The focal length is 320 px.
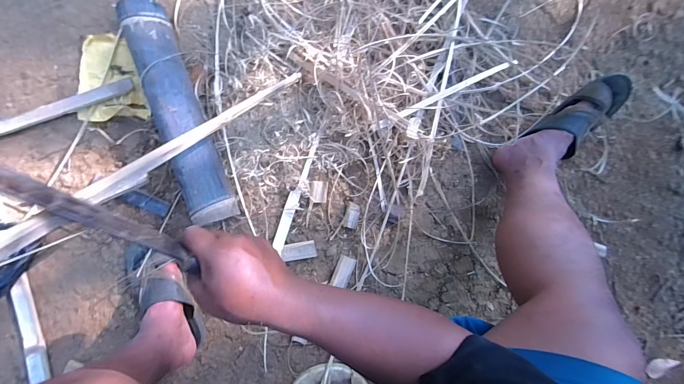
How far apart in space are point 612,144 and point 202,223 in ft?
3.205

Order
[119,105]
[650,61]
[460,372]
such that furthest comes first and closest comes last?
[650,61]
[119,105]
[460,372]

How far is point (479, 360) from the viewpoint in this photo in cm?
29.5

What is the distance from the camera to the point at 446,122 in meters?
0.705

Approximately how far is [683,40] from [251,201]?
1184mm

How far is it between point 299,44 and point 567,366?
0.721m

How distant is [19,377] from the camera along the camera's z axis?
672 millimetres

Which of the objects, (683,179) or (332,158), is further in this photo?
(683,179)

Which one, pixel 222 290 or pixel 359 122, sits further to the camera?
pixel 359 122

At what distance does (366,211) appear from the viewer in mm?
716

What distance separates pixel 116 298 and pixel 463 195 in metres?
0.814

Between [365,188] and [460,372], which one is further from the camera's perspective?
[365,188]

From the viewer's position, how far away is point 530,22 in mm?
776

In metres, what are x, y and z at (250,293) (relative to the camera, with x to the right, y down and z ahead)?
(-0.091, 0.101, 0.313)

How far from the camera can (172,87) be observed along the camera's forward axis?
0.625 metres

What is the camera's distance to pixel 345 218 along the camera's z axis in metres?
0.715

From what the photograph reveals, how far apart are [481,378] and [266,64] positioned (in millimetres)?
691

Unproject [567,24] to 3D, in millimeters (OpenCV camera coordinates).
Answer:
(568, -423, 793)

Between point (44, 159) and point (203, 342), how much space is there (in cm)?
53.0

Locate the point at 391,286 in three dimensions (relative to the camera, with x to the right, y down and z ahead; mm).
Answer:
(113, 215, 716)

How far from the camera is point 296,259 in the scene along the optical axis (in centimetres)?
71.0

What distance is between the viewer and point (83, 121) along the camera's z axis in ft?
2.267

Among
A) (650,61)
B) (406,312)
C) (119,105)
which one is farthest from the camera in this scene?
(650,61)
